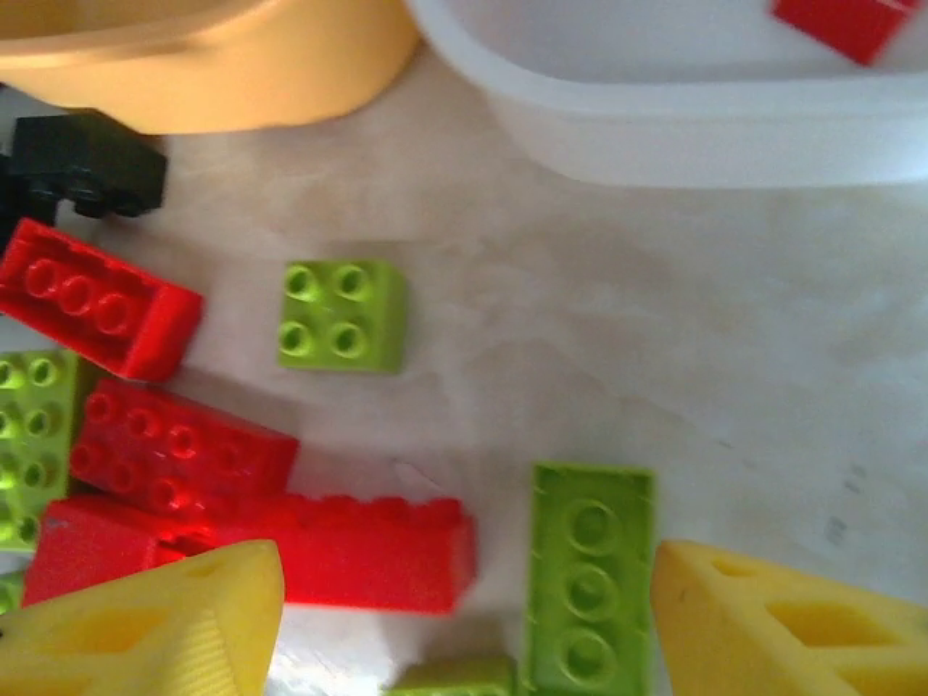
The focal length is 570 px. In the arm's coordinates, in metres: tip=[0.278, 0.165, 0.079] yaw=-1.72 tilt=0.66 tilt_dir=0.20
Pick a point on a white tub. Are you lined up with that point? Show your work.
White tub: pixel (624, 93)
Spot straight below the gripper: (523, 523)
Offset right in the picture ≈ 0.029 m
Offset up in the picture ≈ 0.083 m
Picture right, in the arm's axes = (cos(yaw), sin(yaw)) = (cos(-1.72), sin(-1.72)) = (-0.149, -0.989)
Picture up, in the arm's axes = (-sin(yaw), cos(yaw)) = (0.989, -0.149)
Move = offset right × picture right + offset up × picture up = 0.029 × (-0.149, -0.989) + 0.083 × (0.989, -0.149) = (0.078, -0.041) m
New position = tip + move = (0.278, 0.165) + (0.078, -0.041) = (0.356, 0.124) m
Length of the move = √(0.078² + (-0.041)²) = 0.088 m
Lined up (within 0.02 m)? 0.088 ≥ 0.02, so no
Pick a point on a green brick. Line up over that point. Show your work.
Green brick: pixel (342, 322)
Spot straight below the gripper: (523, 523)
Offset right in the picture ≈ -0.046 m
Offset up in the picture ≈ 0.054 m
Picture right, in the arm's axes = (cos(yaw), sin(yaw)) = (cos(-1.72), sin(-1.72)) = (-0.149, -0.989)
Picture up, in the arm's axes = (-sin(yaw), cos(yaw)) = (0.989, -0.149)
Move = offset right × picture right + offset up × picture up = -0.046 × (-0.149, -0.989) + 0.054 × (0.989, -0.149) = (0.060, 0.037) m
New position = tip + move = (0.278, 0.165) + (0.060, 0.037) = (0.338, 0.202) m
Length of the move = √(0.060² + 0.037²) = 0.070 m
Already lined up (within 0.02 m)? 0.070 ≥ 0.02, so no
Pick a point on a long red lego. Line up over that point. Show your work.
Long red lego: pixel (179, 457)
Spot straight below the gripper: (523, 523)
Offset right in the picture ≈ -0.098 m
Offset up in the picture ≈ 0.018 m
Picture right, in the arm's axes = (cos(yaw), sin(yaw)) = (cos(-1.72), sin(-1.72)) = (-0.149, -0.989)
Picture up, in the arm's axes = (-sin(yaw), cos(yaw)) = (0.989, -0.149)
Move = offset right × picture right + offset up × picture up = -0.098 × (-0.149, -0.989) + 0.018 × (0.989, -0.149) = (0.032, 0.094) m
New position = tip + move = (0.278, 0.165) + (0.032, 0.094) = (0.310, 0.259) m
Length of the move = √(0.032² + 0.094²) = 0.099 m
Already lined up (within 0.02 m)? 0.099 ≥ 0.02, so no
